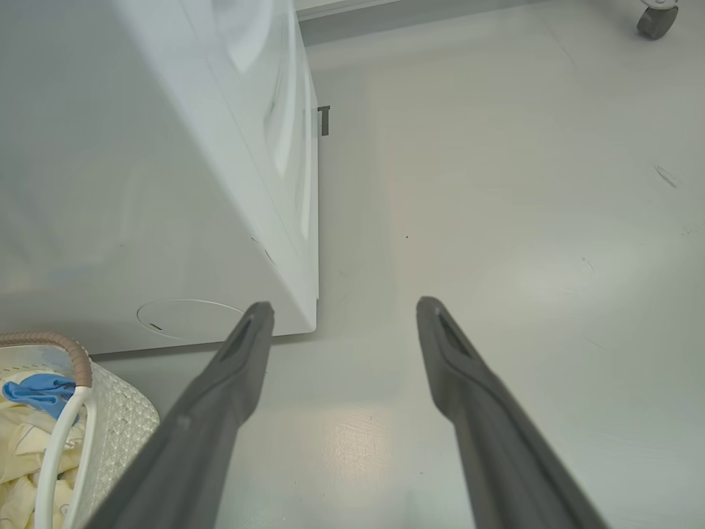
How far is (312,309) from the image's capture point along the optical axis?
0.361 metres

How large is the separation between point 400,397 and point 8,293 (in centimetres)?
34.9

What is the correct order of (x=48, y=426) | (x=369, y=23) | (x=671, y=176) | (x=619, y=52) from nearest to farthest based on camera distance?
(x=48, y=426), (x=671, y=176), (x=619, y=52), (x=369, y=23)

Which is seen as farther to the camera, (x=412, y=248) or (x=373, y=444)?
(x=412, y=248)

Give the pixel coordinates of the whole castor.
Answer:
(656, 17)

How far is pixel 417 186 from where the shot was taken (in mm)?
501

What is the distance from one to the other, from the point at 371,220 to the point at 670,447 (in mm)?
374

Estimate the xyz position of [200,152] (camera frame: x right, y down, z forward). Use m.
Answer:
(-0.073, -0.054, 0.174)

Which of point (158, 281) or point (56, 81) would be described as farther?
point (158, 281)

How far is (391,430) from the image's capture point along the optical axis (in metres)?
0.349

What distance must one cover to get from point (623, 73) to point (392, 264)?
0.495m

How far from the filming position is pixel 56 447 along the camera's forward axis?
22.8cm

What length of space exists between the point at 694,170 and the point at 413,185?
0.349m

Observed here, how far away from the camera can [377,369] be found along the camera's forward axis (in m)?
0.380

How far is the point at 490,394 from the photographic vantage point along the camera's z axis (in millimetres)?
74

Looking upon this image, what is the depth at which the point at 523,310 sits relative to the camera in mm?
392

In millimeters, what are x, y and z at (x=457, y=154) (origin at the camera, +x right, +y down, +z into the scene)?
(149, -157, 522)

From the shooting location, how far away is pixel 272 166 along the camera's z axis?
0.276 meters

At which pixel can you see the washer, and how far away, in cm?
(119, 190), 19.1 cm
